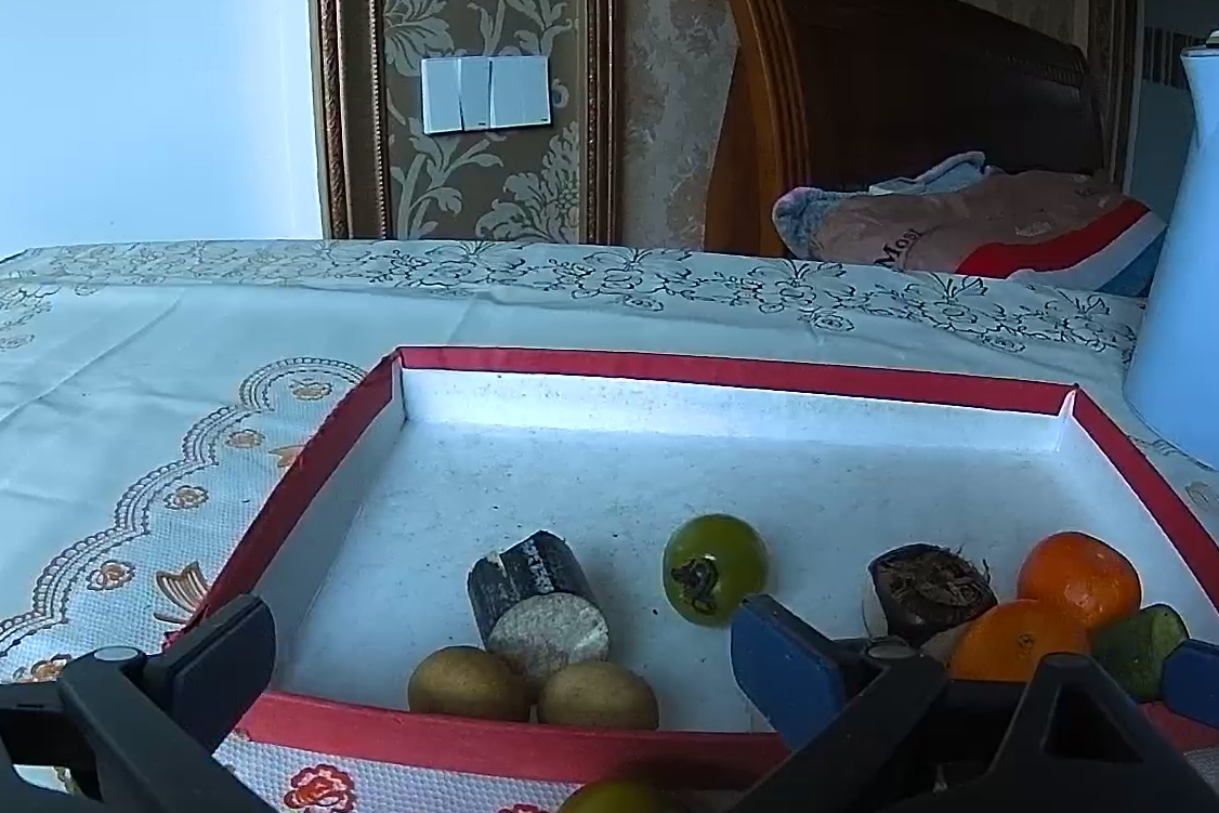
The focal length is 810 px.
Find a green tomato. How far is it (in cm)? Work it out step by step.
Location: (715, 552)
Opposite edges: (671, 604), (754, 528)
Size in pixels = sqrt((754 - 671)**2 + (604 - 528)**2) = 113 px
Physical size ~ 3.3 cm
Depth = focal length * physical size / size in pixels = 810 * 3.3 / 113 = 23.7 cm
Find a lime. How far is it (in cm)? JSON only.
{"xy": [1148, 644], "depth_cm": 16.1}
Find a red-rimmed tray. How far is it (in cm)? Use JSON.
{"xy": [482, 739], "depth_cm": 17.3}
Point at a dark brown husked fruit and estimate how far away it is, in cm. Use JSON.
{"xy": [931, 585], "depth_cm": 21.0}
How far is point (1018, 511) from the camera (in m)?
0.278
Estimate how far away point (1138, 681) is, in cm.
15.8
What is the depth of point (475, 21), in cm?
87.6
